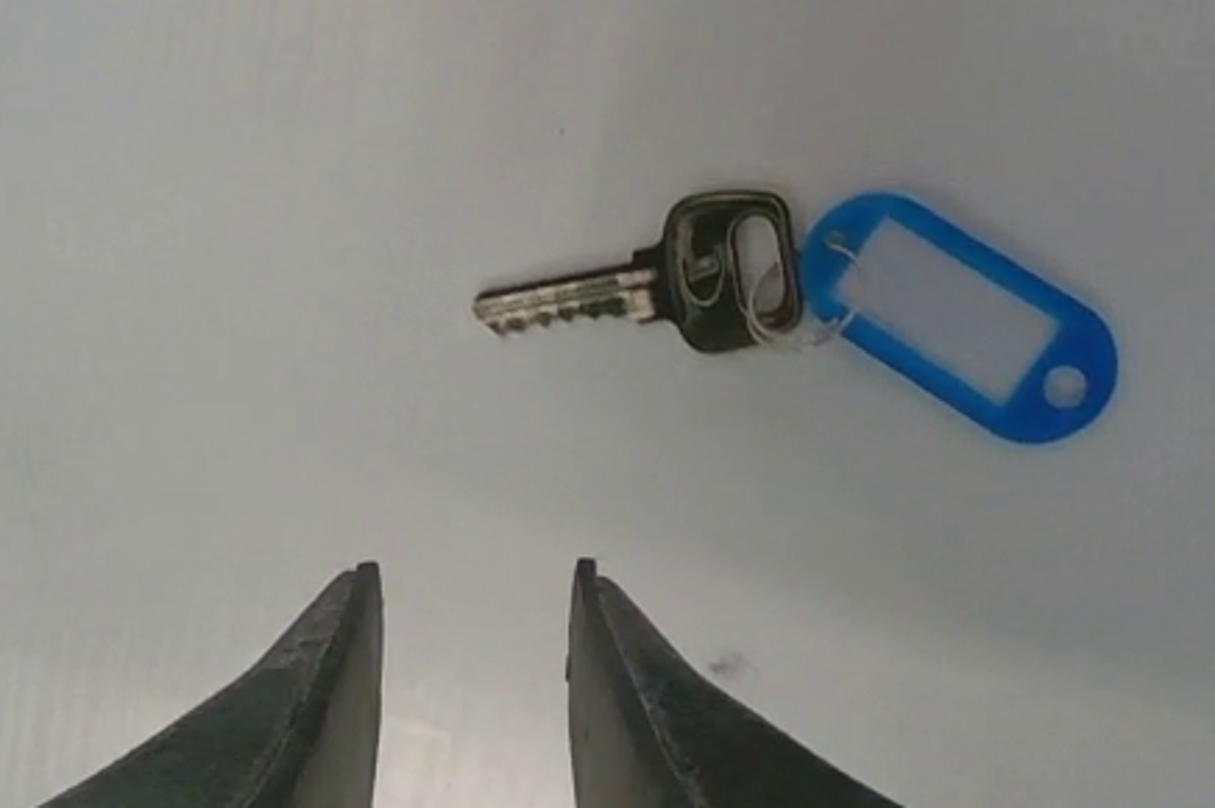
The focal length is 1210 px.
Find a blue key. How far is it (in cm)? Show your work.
Location: (921, 291)
Opposite edges: (817, 227), (1101, 409)
Size in pixels = √((1101 − 817)² + (409 − 227)²) = 337 px
Physical size ≈ 4.9 cm
Distance = focal length × physical size ÷ size in pixels = 1210 × 4.9 ÷ 337 = 17.6 cm
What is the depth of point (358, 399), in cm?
21.2
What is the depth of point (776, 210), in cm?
18.4
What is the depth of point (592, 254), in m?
0.20
